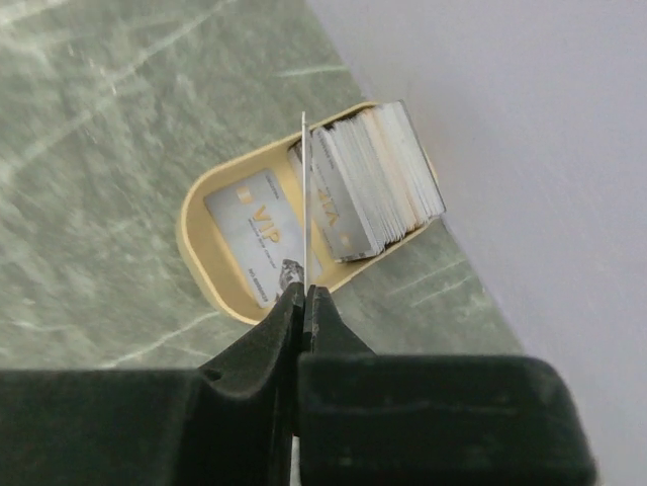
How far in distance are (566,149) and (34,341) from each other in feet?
1.11

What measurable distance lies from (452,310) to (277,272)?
167mm

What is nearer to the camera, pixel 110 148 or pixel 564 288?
pixel 110 148

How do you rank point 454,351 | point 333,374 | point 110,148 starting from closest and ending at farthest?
point 333,374, point 110,148, point 454,351

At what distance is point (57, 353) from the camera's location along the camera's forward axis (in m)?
0.25

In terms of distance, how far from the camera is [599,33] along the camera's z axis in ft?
0.74

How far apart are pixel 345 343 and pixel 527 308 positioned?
33.8 centimetres

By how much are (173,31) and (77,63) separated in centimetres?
6.7

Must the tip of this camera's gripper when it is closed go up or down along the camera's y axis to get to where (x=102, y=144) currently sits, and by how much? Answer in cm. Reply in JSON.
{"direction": "up", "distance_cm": 8.0}

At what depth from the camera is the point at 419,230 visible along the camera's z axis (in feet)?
1.04

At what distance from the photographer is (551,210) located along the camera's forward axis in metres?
0.31

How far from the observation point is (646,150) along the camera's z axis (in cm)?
24.3

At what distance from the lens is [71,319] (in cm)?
25.4

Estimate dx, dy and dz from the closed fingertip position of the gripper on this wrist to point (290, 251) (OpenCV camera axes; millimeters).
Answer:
(-19, -12, 164)

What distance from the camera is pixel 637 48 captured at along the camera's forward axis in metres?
0.22

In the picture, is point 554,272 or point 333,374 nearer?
point 333,374

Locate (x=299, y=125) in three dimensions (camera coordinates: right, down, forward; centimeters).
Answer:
(-1.8, -9.1, 33.7)

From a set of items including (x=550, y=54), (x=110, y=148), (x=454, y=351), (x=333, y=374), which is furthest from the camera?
(x=454, y=351)

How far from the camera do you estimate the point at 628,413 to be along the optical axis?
36.3cm

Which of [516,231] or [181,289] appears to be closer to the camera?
[181,289]

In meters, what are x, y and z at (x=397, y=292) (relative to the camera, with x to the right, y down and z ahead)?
(0.061, 0.040, 0.358)

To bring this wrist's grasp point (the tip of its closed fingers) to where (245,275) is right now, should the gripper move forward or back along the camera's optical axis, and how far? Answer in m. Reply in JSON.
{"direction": "forward", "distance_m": 0.149}

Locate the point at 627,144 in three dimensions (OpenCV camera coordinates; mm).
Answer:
(175, -57, 249)

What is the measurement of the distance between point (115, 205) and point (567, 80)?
282 mm

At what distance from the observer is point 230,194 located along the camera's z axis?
0.30m

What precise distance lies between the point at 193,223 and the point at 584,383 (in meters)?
0.35

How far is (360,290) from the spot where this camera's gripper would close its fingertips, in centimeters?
19.8
